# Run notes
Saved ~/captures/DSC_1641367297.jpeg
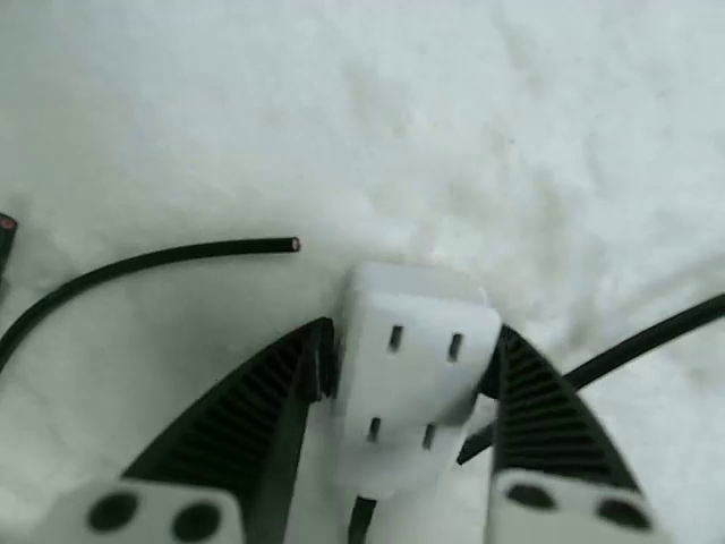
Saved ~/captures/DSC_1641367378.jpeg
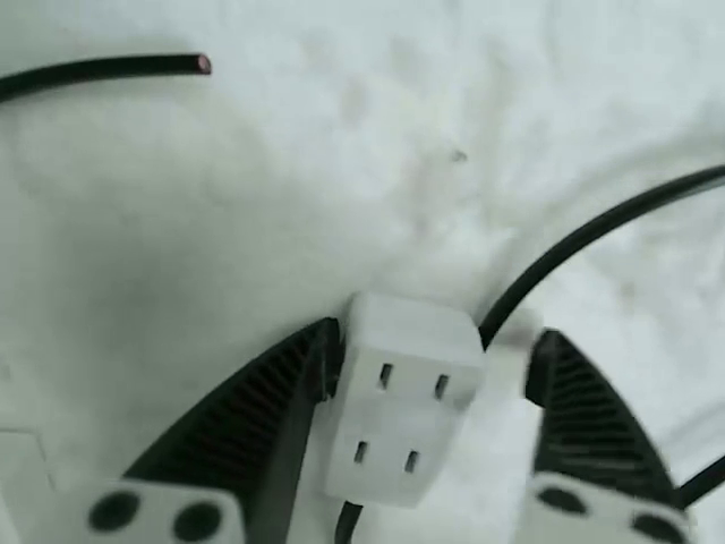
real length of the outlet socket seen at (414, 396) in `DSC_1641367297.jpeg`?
About 58 mm.
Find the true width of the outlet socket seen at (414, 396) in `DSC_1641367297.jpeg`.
31 mm wide.
